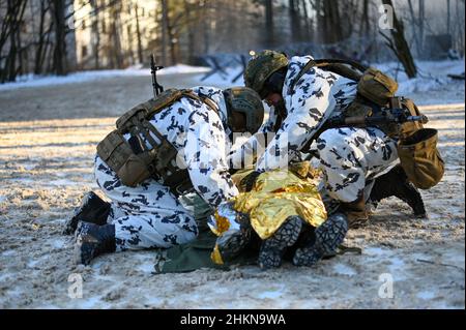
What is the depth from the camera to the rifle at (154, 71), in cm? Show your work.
Edges: (152, 53), (155, 96)
Physical size across the line of sight: about 30.6 cm
Size in the image = sqrt((155 - 152)^2 + (96 - 53)^2) = 43 px
Focal length: about 660 px
Distance from the camera = focal length * physical size / size in the image = 660 * 30.6 / 43 = 469.7 cm
